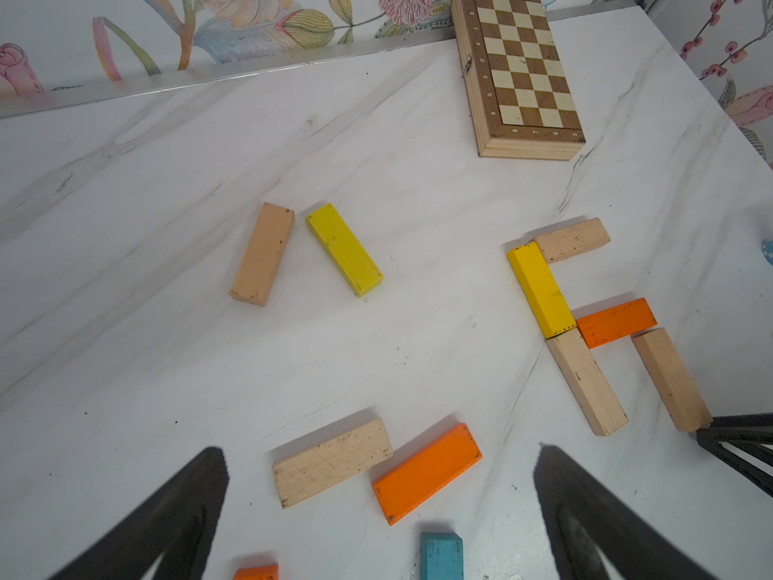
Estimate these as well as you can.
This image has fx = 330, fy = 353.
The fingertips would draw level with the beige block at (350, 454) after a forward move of 4.2 in.
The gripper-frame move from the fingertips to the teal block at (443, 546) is 1.8 in right, 7.3 in down and 2.8 in forward.
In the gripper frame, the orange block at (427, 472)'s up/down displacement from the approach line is 6.0 in down.
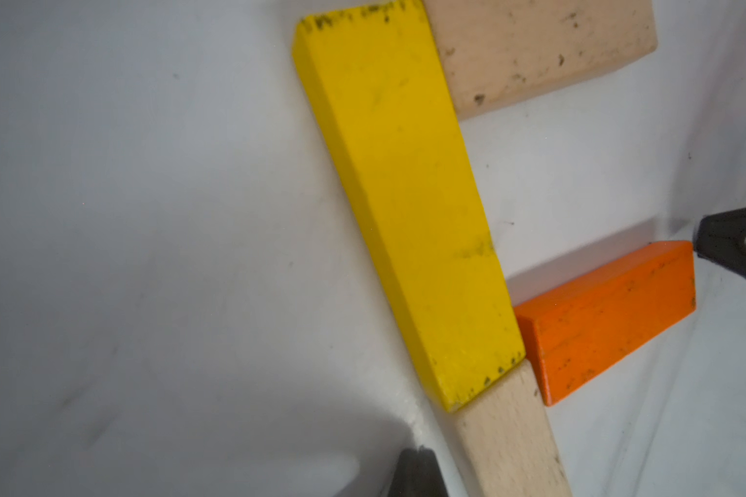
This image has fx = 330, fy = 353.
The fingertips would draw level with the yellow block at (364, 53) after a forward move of 0.7 in.
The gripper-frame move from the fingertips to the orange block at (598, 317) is 2.4 in right, 1.2 in up and 1.2 in forward.
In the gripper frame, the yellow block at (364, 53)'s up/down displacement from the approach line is 3.8 in up.
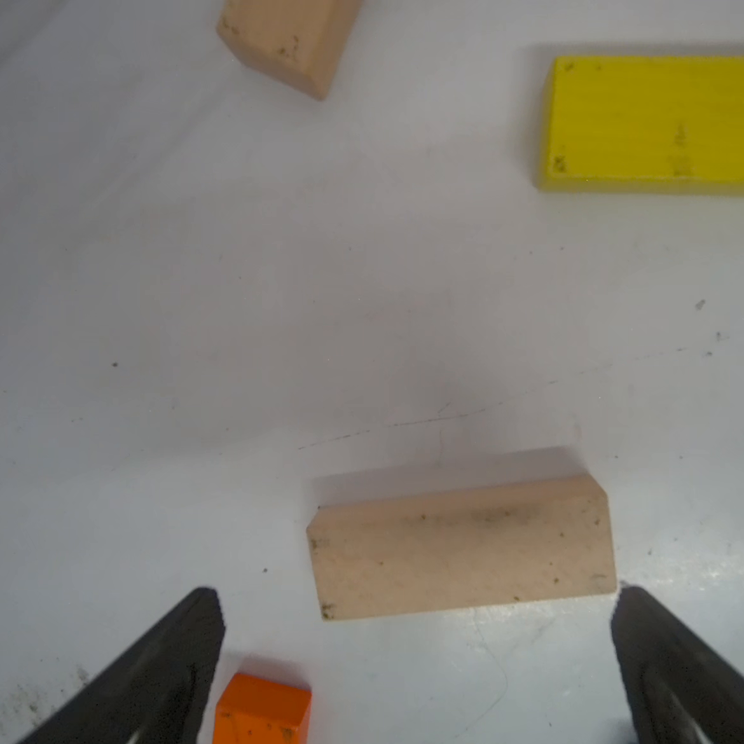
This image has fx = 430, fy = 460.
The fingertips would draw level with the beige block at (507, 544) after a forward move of 1.1 in.
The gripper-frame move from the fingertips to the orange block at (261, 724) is 2.0 in left, 2.7 in down and 0.5 in forward.
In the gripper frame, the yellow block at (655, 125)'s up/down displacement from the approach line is 3.6 in up.
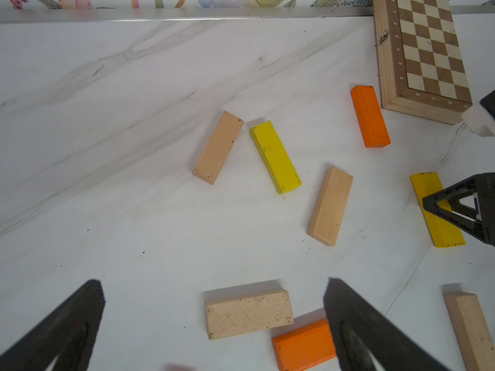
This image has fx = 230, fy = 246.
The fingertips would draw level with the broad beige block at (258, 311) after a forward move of 3.3 in.
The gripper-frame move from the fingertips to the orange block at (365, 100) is 8.6 in right, 0.4 in up and 11.0 in forward.
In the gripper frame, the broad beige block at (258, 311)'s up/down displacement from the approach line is 5.8 in down.
